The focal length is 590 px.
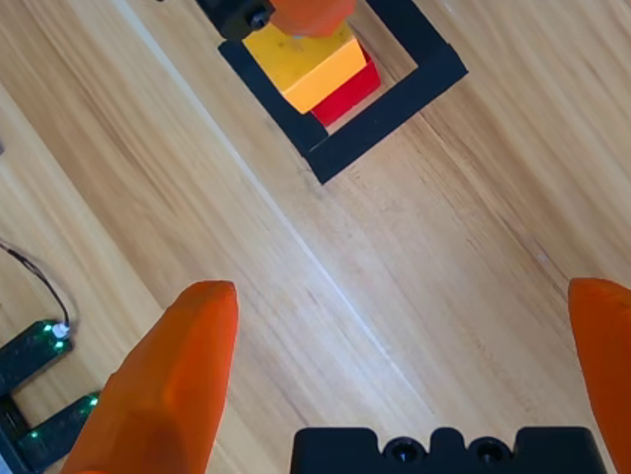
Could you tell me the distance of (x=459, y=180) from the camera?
319 millimetres

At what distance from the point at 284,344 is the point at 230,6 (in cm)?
22.2

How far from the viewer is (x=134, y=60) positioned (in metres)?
0.36

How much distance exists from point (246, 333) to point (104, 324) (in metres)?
0.09

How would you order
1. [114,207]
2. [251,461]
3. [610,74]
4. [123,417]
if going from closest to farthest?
[123,417]
[610,74]
[251,461]
[114,207]

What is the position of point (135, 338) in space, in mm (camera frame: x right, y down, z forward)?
(-105, 60, 357)

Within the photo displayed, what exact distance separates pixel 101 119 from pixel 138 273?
3.72 inches

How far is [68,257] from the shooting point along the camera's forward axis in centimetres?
36.8

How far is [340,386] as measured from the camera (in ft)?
1.08

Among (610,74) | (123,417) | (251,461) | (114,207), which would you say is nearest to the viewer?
(123,417)

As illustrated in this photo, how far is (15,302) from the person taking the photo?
37.4 centimetres

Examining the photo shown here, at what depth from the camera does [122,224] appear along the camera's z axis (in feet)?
1.19

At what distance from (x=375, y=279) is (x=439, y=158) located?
2.99 inches

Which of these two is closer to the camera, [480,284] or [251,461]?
[480,284]

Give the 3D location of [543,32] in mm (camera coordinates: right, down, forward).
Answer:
(124, -111, 312)

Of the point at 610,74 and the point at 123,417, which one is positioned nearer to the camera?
the point at 123,417

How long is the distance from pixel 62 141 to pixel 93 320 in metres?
0.11

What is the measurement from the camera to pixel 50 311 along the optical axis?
1.211ft

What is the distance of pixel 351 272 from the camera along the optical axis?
1.082 ft

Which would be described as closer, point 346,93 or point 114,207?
point 346,93

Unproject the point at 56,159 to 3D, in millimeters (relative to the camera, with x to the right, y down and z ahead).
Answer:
(-154, -46, 372)

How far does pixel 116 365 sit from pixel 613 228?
295mm

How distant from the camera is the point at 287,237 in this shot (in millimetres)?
339
